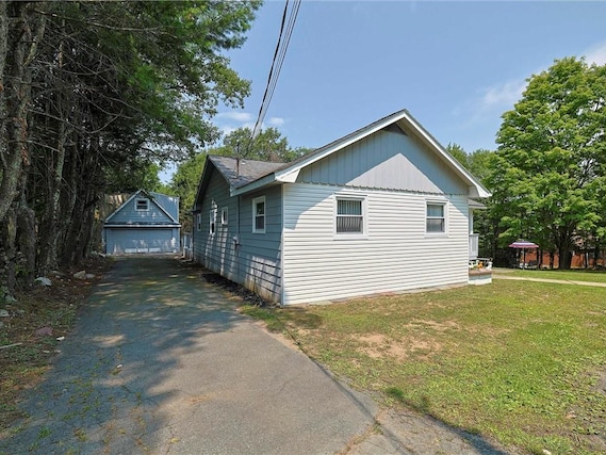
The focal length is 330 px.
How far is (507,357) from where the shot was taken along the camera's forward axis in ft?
14.3

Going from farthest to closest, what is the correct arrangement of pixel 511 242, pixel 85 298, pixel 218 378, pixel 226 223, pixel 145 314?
pixel 511 242 > pixel 226 223 > pixel 85 298 > pixel 145 314 > pixel 218 378

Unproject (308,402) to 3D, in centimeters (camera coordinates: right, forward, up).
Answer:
(5, 325, -174)

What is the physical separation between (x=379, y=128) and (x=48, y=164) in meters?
9.78

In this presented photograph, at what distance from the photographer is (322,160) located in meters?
7.91

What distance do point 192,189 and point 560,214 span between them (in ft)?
136

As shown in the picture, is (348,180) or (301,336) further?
(348,180)

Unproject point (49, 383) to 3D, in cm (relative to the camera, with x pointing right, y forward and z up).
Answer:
(-280, 359, -172)

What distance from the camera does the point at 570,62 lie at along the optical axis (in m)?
19.5

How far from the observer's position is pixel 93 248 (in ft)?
71.9

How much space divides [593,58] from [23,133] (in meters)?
27.2

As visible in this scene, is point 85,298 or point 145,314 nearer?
point 145,314

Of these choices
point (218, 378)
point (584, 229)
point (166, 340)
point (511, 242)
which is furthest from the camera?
point (511, 242)

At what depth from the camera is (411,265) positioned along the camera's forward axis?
9.47 metres

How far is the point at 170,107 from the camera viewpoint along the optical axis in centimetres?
892

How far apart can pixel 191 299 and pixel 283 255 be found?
283 centimetres

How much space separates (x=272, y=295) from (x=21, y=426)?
17.6 ft

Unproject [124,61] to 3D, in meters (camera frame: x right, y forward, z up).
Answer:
(-4.26, 7.75, 3.96)

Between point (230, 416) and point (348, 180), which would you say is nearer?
point (230, 416)

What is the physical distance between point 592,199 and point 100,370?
75.9 feet

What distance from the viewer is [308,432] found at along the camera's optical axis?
2746mm

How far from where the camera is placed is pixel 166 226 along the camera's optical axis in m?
27.1

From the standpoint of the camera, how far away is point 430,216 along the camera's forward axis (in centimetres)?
995
